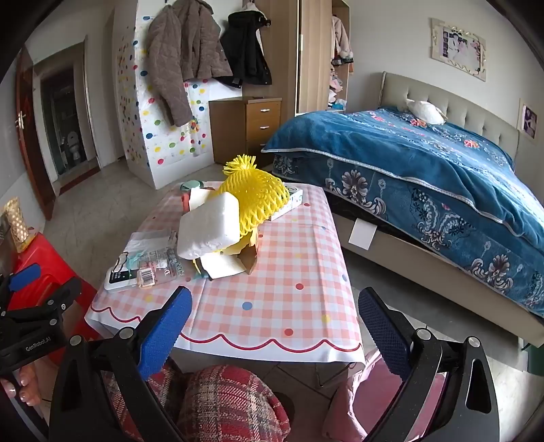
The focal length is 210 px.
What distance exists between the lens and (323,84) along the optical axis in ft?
5.274

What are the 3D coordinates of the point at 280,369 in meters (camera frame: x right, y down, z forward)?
(0.019, 0.444, 0.571)

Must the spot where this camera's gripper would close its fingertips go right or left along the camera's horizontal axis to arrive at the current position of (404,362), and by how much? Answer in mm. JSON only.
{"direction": "right", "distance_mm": 48}

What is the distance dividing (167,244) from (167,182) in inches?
54.46

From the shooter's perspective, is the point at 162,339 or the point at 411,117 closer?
the point at 162,339

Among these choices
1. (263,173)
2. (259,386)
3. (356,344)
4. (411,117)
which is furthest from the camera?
(411,117)

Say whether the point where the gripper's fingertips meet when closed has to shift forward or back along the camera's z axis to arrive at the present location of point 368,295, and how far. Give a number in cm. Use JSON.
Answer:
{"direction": "back", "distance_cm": 3.5}

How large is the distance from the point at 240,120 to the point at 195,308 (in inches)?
56.98

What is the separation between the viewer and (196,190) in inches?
13.91

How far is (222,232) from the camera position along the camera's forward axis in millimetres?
252

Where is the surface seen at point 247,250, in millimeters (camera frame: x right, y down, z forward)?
(-43, 30, 322)

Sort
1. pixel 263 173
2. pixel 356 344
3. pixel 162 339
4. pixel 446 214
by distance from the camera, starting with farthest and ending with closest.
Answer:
pixel 446 214
pixel 263 173
pixel 356 344
pixel 162 339

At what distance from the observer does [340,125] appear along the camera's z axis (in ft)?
1.937

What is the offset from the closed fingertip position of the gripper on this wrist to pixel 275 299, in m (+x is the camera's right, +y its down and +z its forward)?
(0.000, 0.066, 0.180)

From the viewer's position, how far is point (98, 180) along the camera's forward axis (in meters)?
1.787

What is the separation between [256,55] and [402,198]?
62.43 inches

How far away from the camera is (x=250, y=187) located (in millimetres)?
321

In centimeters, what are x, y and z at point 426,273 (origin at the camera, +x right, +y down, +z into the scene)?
(56.3, 15.6, 62.1)

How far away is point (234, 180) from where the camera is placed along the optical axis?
34.7cm

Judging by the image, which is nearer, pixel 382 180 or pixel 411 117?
pixel 382 180

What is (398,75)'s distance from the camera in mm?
1561

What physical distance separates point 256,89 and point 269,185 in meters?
1.738

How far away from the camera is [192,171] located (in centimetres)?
166.2

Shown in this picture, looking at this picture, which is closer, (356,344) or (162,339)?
(162,339)

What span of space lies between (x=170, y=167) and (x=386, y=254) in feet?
5.197

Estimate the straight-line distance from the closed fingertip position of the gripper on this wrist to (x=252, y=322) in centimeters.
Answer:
17.7

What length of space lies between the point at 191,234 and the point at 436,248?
682mm
